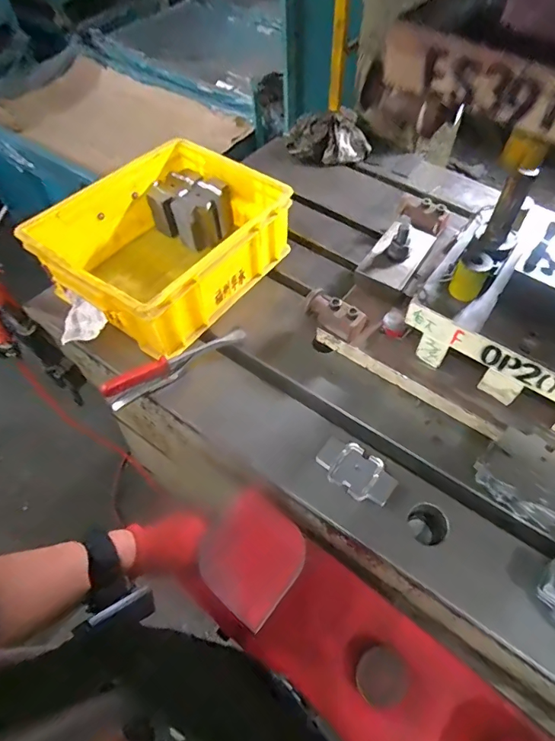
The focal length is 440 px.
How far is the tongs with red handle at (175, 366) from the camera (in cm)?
64.4
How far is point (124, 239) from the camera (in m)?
0.659
